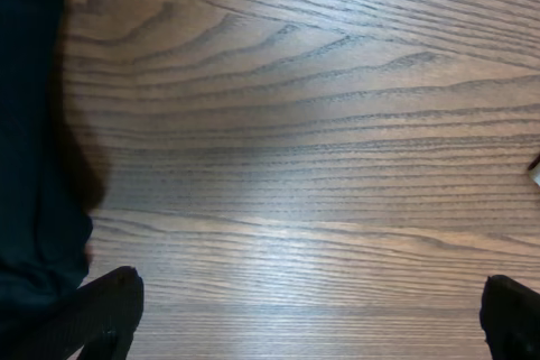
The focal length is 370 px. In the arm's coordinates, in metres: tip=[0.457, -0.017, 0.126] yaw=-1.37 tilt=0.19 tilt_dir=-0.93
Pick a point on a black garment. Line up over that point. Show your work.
Black garment: pixel (24, 225)
Where the gripper would land: (274, 135)
Error right in the picture ≈ -0.125 m
Error up in the picture ≈ -0.029 m
Picture right, in the arm's axes = (cos(yaw), sin(yaw)) = (cos(-1.37), sin(-1.37)) = (0.199, -0.980)
Picture up, in the arm's axes = (-sin(yaw), cos(yaw)) = (0.980, 0.199)
Move = error right × picture right + error up × picture up = -0.125 × (0.199, -0.980) + (-0.029) × (0.980, 0.199) = (-0.053, 0.117) m
Target = tip + move = (0.457, -0.017) + (-0.053, 0.117) = (0.404, 0.100) m
Distance to move = √((-0.053)² + 0.117²) = 0.128 m
Lined up before the move (within 0.02 m)? 0.128 ≥ 0.02, so no
